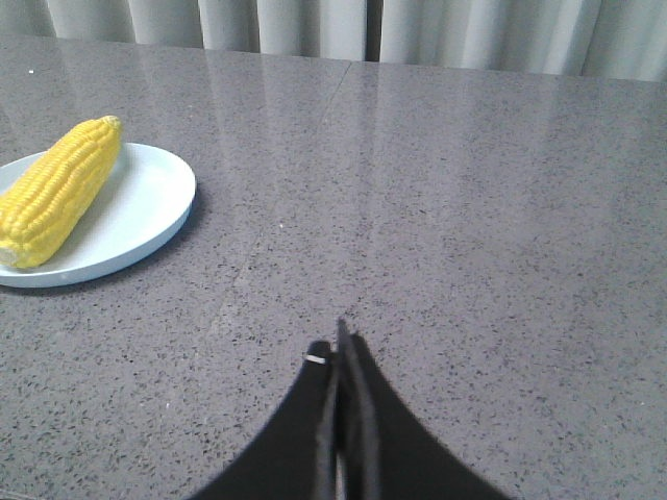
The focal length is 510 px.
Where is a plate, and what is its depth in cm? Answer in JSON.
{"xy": [142, 203], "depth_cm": 43.0}
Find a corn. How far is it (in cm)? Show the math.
Position in the image: (45, 203)
Endpoints: (33, 165), (82, 213)
Size in the image = sqrt((82 - 33)^2 + (213 - 165)^2) = 69 px
Physical size ≈ 5.0 cm
Depth = focal length * physical size / size in the image = 510 * 5.0 / 69 = 37.0 cm
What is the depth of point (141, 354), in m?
0.31
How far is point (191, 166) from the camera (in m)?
0.49
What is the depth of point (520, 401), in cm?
28.1
